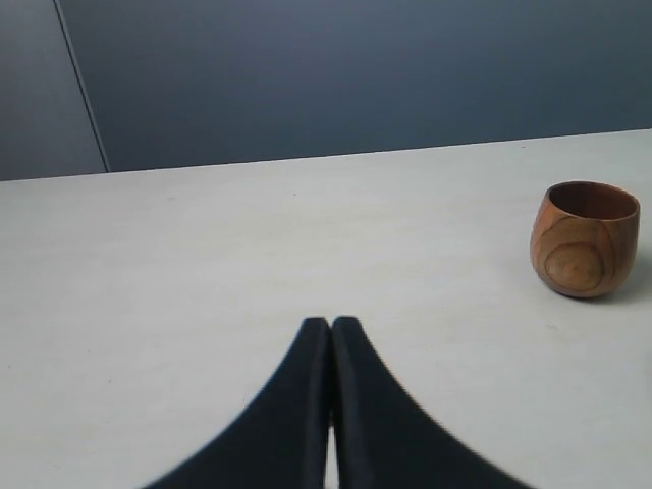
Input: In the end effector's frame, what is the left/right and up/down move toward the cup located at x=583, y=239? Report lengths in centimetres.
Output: Right: 18.7 centimeters / down: 7.0 centimeters
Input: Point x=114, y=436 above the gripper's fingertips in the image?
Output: No
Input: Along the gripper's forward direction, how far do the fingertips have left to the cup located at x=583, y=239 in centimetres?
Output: 24.0 centimeters
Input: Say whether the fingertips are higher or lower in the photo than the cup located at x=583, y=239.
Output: Lower
